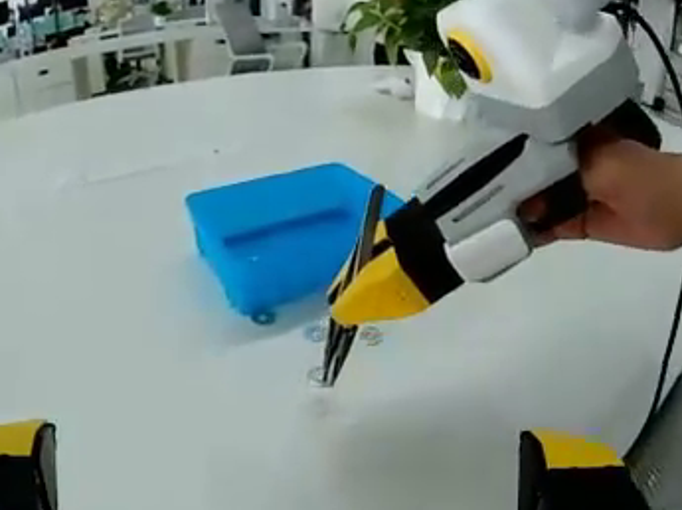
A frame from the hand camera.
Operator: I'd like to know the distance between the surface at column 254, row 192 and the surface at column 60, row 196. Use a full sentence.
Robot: The actual distance between the surface at column 254, row 192 and the surface at column 60, row 196 is close to 11.2 inches.
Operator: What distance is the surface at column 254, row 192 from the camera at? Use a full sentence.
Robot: In this image, the depth of the surface at column 254, row 192 is roughly 15.0 inches.
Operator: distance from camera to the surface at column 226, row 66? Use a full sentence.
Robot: Looking through the camera, the surface at column 226, row 66 is about 93.8 inches away.
